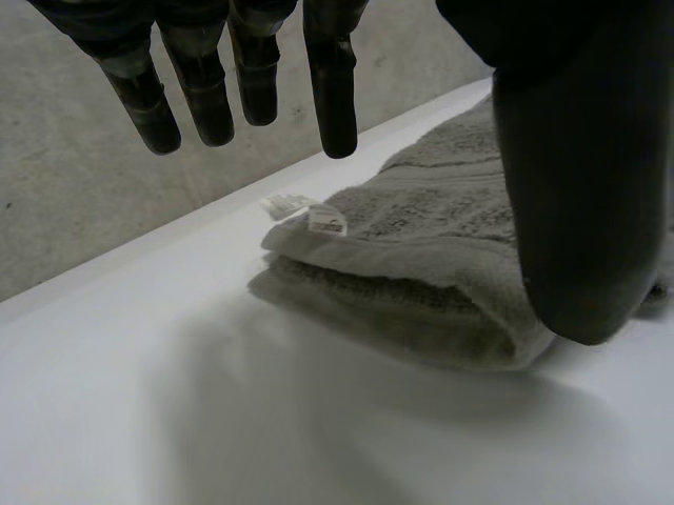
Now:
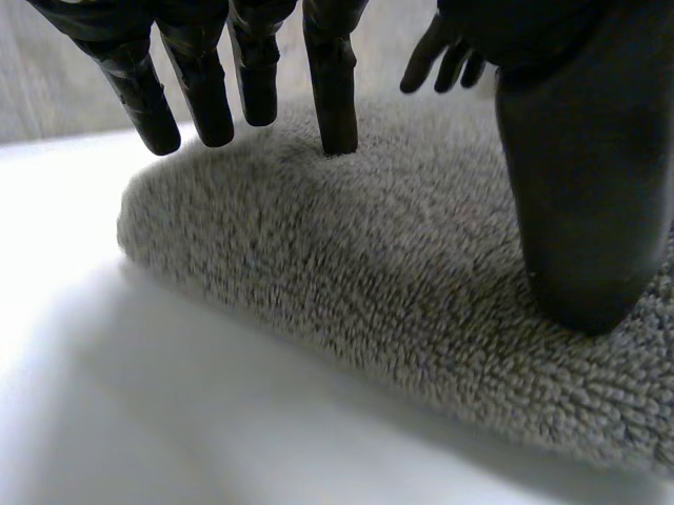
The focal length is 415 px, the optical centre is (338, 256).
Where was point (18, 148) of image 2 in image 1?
[192, 216]
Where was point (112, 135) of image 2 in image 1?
[255, 185]
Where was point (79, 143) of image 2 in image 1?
[236, 199]
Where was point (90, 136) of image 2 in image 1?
[238, 191]
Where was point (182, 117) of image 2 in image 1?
[305, 154]
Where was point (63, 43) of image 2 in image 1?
hidden
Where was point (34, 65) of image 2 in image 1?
[187, 144]
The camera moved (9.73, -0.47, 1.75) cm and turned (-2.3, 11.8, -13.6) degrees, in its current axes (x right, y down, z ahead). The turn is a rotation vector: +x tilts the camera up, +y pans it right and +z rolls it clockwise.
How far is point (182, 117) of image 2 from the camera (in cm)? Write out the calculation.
Same point in image 1: (305, 154)
Lens distortion: small
Corrected for the turn = (305, 154) rotated by (2.3, -11.8, 13.6) degrees = (245, 117)
Parallax in x = 245 - 182 = 63 px
Pixels from centre = 245 - 338 = -93 px
Depth = (focal length * move right - pixels from centre * move ahead) / parallax = (415 * 9.73 - (-93) * 1.75) / 63 = (4037.95 - (-162.75)) / 63 = 4200.7 / 63 = 66.7 cm
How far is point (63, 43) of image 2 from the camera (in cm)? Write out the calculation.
Same point in image 1: hidden, so can't triangulate
Depth by eye ≈ 53.0 cm
